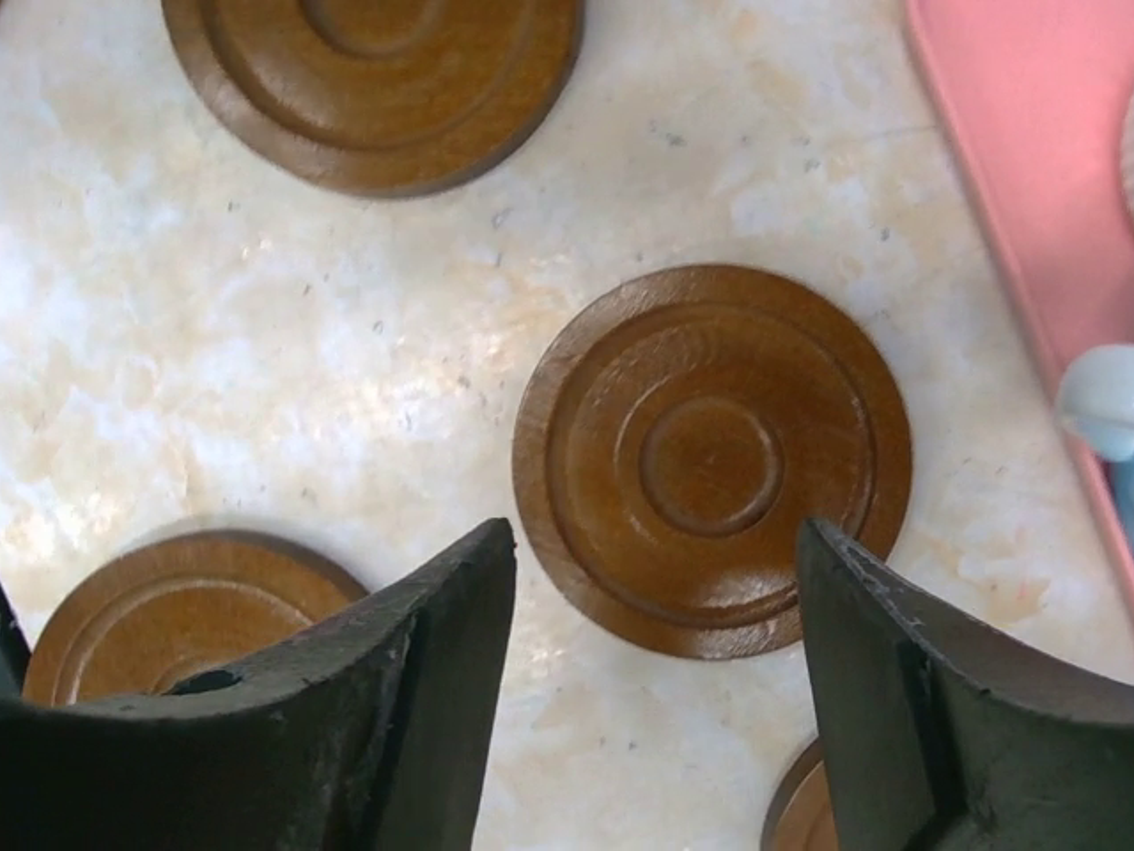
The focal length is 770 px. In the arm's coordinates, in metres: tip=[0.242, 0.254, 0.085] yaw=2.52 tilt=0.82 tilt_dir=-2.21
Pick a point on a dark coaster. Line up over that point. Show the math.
Dark coaster: pixel (714, 426)
Spot straight below the gripper: (653, 492)
Gap right in the picture ≈ 0.017 m
Gap up in the picture ≈ 0.019 m
Picture right, in the arm's axes = (cos(yaw), sin(yaw)) = (cos(2.52), sin(2.52)) = (-0.813, 0.582)
Picture up, in the arm's axes = (-sin(yaw), cos(yaw)) = (-0.582, -0.813)
Move = gap right · picture right + gap up · picture up = 0.017 · (-0.813, 0.582) + 0.019 · (-0.582, -0.813) = (-0.025, -0.006) m
Goal = tip + move = (0.242, 0.254) + (-0.025, -0.006) = (0.217, 0.248) m
Length of the move = √((-0.025)² + (-0.006)²) = 0.026 m
Already lined up (within 0.02 m)? 0.026 ≥ 0.02, so no
